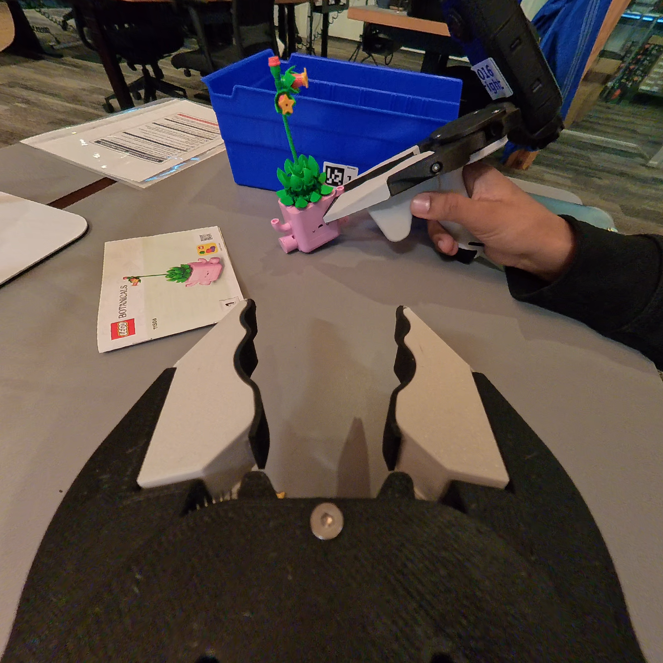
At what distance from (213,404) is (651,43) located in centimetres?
717.3

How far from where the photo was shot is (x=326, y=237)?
276 mm

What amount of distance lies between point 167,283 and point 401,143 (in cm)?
26.1

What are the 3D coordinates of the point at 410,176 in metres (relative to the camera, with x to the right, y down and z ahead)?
(0.060, -0.118, 0.213)

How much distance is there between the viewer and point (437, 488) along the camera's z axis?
65 mm

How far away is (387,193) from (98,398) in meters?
0.25

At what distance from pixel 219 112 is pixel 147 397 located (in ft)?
1.08

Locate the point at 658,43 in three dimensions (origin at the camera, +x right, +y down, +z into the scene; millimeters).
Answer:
(4559, -4015, 3880)

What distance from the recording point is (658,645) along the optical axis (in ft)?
0.42

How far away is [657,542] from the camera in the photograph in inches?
6.11

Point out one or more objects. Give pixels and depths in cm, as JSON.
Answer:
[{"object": "laminated sheet", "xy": [143, 140], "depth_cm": 41.0}, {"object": "instruction booklet", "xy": [161, 287], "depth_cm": 23.1}, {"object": "blue bin", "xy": [340, 118], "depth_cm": 27.2}, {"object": "pink pot", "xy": [308, 230], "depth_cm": 25.8}]

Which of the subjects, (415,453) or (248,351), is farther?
(248,351)

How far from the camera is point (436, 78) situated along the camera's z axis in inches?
14.97

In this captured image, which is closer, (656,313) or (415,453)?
(415,453)

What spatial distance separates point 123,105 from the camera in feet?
5.85

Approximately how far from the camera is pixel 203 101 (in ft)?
8.06

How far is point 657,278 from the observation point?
0.726 ft

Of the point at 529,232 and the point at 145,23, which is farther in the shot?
the point at 145,23
